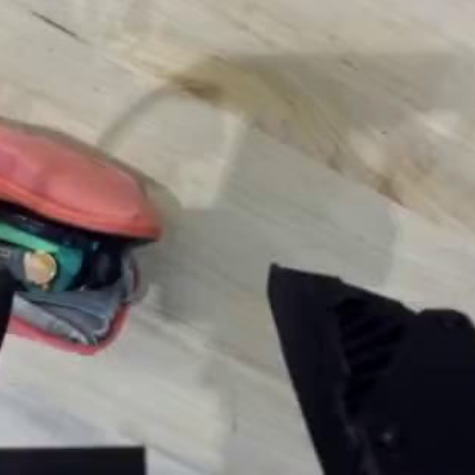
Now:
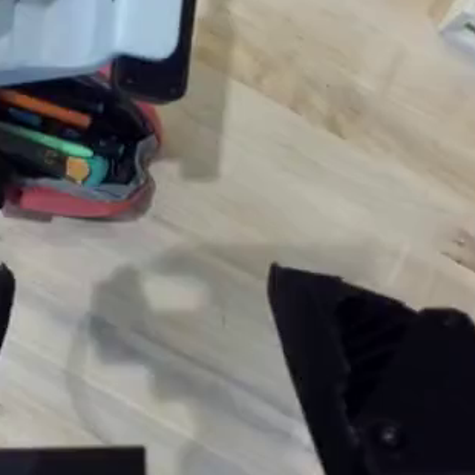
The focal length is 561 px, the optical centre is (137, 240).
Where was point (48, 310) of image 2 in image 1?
[25, 412]
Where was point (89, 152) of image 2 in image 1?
[54, 246]
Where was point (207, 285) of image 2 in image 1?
[216, 389]
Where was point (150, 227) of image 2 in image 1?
[144, 319]
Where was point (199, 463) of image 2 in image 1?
out of view
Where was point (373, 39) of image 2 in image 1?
[457, 61]
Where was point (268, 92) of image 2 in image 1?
[300, 144]
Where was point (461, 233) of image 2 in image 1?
out of view
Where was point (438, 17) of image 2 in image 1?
out of view
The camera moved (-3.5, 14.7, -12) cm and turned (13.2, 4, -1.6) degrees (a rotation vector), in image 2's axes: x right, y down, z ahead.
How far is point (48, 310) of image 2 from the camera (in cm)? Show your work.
Match in image 1: (25, 412)
Lens distortion: small
With the camera's turn undone = (25, 412) rotated by (-13.2, -4, 1.6) degrees = (-38, 568)
Shift in y = 568 - 310 = 258 px
Pixels from centre = 568 - 240 = 328 px
Depth = (focal length * move down - pixels from centre * move ahead) / shift = (561 * 14.7 - 328 * (-12)) / 258 = (8246.7 - (-3936)) / 258 = 12182.7 / 258 = 47.2 cm
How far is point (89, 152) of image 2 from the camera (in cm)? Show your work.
Match in image 1: (54, 246)
Lens distortion: small
With the camera's turn undone = (54, 246) rotated by (-13.2, -4, 1.6) degrees = (8, 376)
Shift in y = 376 - 152 = 224 px
Pixels from centre = 376 - 240 = 136 px
Depth = (focal length * move down - pixels from centre * move ahead) / shift = (561 * 14.7 - 136 * (-12)) / 224 = (8246.7 - (-1632)) / 224 = 9878.7 / 224 = 44.1 cm
